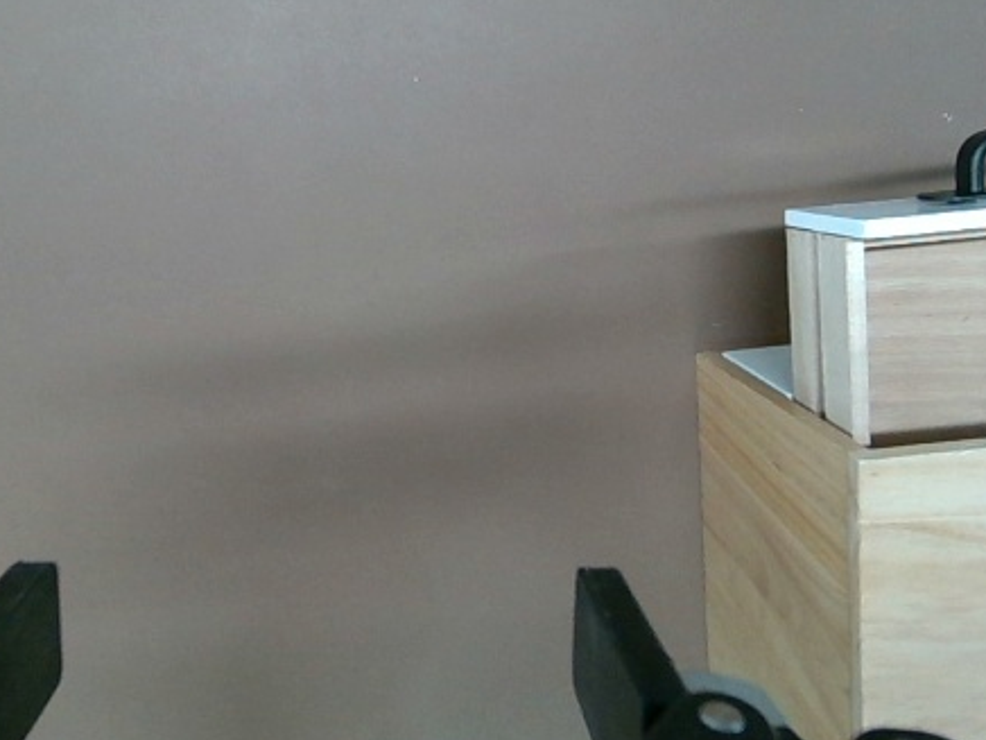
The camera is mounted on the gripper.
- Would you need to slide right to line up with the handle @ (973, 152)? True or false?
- True
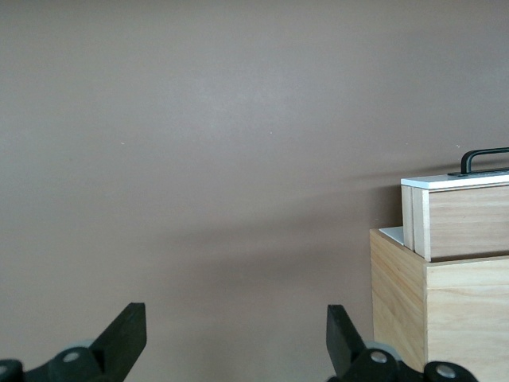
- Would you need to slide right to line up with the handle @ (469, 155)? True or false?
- True
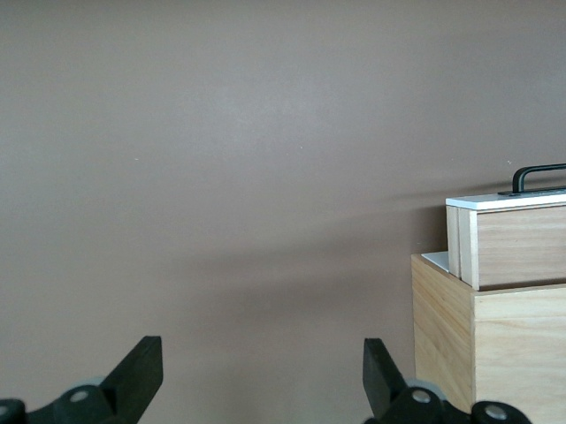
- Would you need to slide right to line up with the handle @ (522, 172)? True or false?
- True
